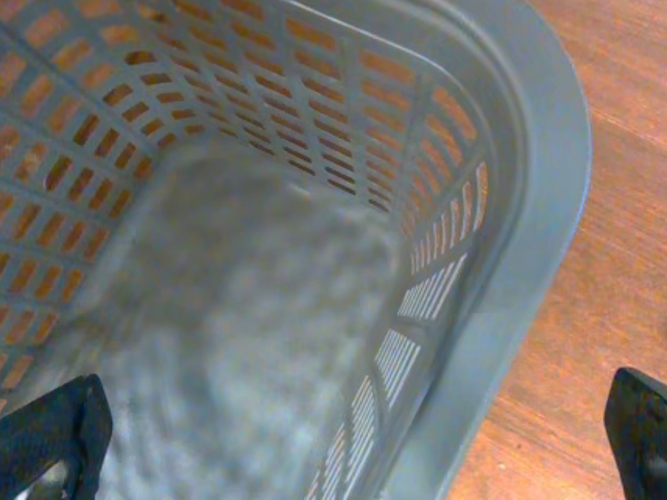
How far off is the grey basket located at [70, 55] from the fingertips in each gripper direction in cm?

17.9 cm to the left, then 2.8 cm up, then 25.0 cm forward

